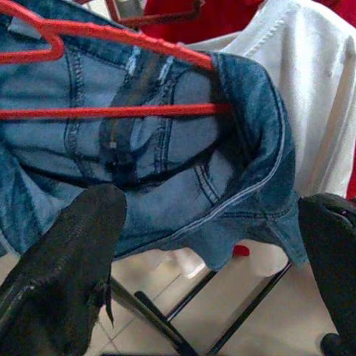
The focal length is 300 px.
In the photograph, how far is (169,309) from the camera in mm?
885

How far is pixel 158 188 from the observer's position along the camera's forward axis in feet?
0.872

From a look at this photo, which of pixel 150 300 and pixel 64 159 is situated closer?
pixel 64 159

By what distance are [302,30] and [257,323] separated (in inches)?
30.63

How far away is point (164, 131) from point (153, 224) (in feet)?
0.257

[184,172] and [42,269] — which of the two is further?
[184,172]

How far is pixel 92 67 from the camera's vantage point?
242mm

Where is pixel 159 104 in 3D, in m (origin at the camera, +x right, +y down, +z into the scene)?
(-0.015, -0.057, 0.236)

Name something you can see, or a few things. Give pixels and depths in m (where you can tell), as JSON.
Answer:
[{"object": "hanger", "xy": [102, 113]}, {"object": "denim", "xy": [168, 178], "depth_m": 0.265}]

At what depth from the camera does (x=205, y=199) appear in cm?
25.0

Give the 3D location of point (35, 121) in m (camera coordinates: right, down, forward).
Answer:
(-0.116, -0.046, 0.246)

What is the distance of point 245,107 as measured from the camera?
0.198 meters

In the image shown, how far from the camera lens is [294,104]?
0.289m

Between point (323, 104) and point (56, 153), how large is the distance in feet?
0.831

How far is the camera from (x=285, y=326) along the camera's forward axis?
31.40 inches

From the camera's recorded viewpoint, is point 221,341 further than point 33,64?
Yes

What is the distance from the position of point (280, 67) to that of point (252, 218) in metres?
0.140

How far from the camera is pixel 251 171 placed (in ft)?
0.671
